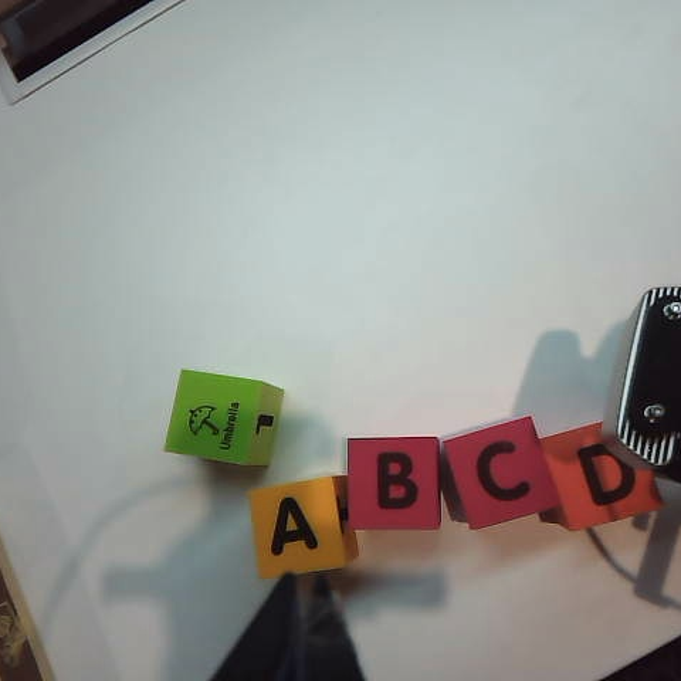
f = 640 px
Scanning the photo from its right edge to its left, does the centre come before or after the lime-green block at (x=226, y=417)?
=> before
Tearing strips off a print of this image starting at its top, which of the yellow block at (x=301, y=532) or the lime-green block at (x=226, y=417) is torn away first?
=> the lime-green block
